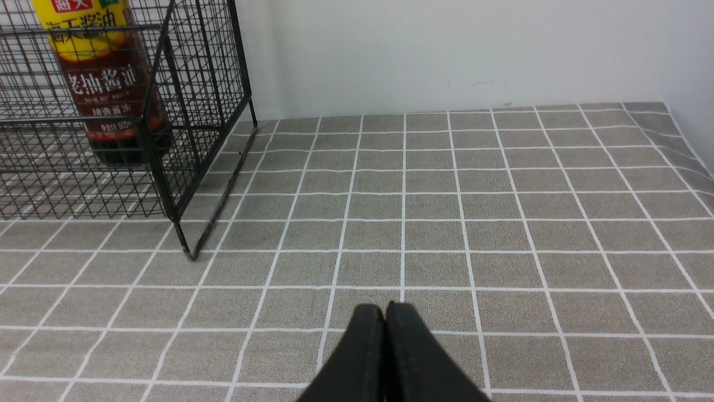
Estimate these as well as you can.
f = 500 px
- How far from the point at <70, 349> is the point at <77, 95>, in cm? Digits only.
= 20.1
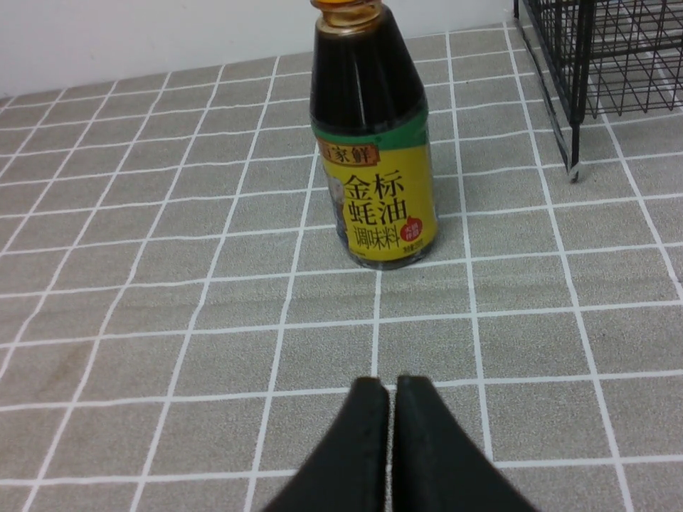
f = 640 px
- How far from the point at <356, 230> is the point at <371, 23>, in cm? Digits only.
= 10.3
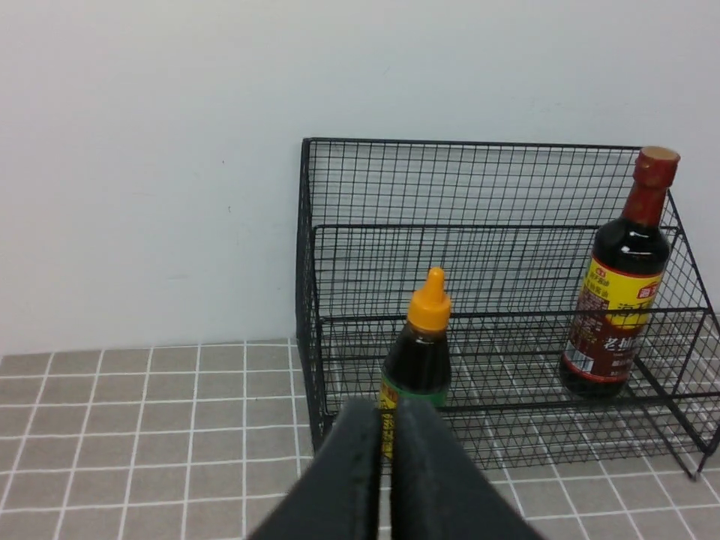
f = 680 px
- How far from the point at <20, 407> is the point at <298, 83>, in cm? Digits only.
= 39.3
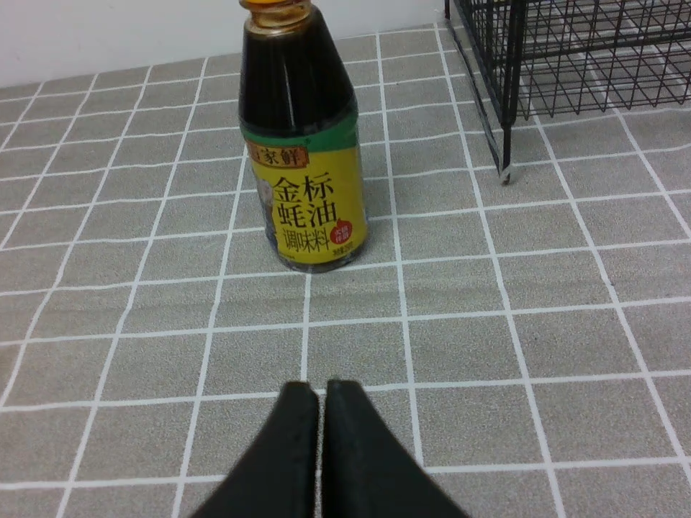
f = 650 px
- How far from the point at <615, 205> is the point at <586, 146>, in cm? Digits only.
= 5.7
